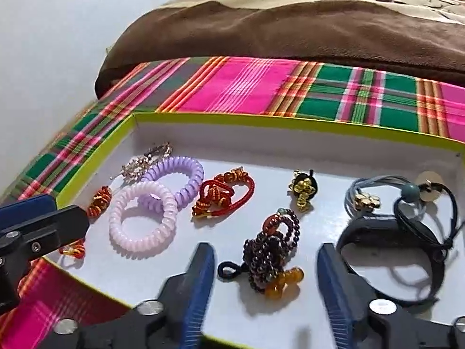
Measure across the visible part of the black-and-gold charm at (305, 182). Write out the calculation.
Real size ≈ 2.4 cm
Edges: (296, 205), (310, 170)
Size in pixels = √((310 − 296)² + (205 − 170)²) = 38 px
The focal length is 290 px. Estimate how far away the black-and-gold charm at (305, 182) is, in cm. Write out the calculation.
Distance from the camera = focal length × real size ÷ size in pixels = 290 × 2.4 ÷ 38 = 18.3 cm
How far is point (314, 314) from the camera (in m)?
0.139
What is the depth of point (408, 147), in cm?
18.8
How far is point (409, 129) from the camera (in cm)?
23.4
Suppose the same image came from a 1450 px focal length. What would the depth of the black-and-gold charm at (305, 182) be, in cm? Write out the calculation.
Distance from the camera = focal length × real size ÷ size in pixels = 1450 × 2.4 ÷ 38 = 91.6 cm
